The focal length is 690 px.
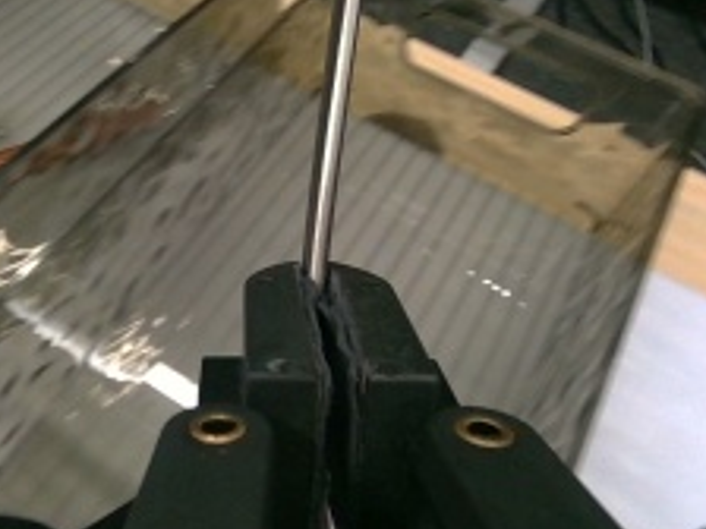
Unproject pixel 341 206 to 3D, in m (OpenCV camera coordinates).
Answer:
(-0.006, -0.026, 0.311)

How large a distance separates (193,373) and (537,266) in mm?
157

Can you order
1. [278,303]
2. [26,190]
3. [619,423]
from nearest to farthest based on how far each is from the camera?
[278,303]
[26,190]
[619,423]

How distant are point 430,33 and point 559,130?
7.0cm

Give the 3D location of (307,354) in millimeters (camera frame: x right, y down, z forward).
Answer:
(-6, 10, 79)

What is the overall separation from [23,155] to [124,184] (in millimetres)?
67

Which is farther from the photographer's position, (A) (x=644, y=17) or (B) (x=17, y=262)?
(A) (x=644, y=17)

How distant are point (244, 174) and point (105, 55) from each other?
0.105 metres

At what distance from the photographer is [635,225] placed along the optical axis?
0.875 feet

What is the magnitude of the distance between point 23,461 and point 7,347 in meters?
0.040

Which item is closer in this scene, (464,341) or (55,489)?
(55,489)

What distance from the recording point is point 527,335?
293mm

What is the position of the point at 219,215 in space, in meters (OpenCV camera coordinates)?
(-0.059, -0.021, 0.294)

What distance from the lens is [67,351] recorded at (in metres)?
0.245

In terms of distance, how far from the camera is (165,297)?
0.268m

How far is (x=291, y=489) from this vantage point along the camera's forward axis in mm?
76

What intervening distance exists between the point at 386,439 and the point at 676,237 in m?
0.324

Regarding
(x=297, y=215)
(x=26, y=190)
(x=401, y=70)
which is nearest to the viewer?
(x=26, y=190)

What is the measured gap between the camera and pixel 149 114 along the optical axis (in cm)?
26.2

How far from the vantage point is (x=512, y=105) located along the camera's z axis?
317 mm

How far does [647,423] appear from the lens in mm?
283

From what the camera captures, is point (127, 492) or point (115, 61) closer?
point (127, 492)

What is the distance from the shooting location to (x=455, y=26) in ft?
0.994
